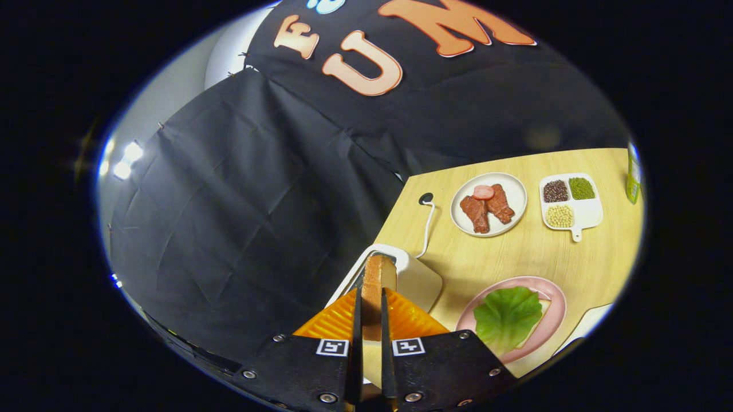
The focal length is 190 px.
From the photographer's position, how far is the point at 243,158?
0.720m

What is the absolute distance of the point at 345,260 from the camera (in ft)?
3.365

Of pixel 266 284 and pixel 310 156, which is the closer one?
pixel 266 284

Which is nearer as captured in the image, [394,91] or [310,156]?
[394,91]

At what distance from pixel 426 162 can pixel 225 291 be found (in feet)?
4.162

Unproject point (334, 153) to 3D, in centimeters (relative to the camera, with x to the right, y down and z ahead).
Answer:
(-20.3, -37.2, 94.9)

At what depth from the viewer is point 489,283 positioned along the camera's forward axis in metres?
0.295

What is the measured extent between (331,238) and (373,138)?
66.1 centimetres

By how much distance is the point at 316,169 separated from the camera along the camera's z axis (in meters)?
0.945

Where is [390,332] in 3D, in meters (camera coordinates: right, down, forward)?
(0.010, 0.071, 0.079)

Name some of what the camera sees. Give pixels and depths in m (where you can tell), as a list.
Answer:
- round pink plate (552, 317)
- dark round plug (425, 198): 0.619 m
- round white plate (515, 191): 0.361 m
- pink round slice (483, 193): 0.411 m
- ruffled green lettuce leaf (506, 314): 0.205 m
- green bottle (632, 179)

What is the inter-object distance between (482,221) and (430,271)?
18.2 cm

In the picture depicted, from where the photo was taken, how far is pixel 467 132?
1.905 ft

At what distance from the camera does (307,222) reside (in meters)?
0.916

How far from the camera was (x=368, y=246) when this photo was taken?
110.8cm

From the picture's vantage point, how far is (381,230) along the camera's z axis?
27.55 inches

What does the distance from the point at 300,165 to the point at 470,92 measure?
0.840 meters

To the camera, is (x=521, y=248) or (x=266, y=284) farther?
(x=266, y=284)
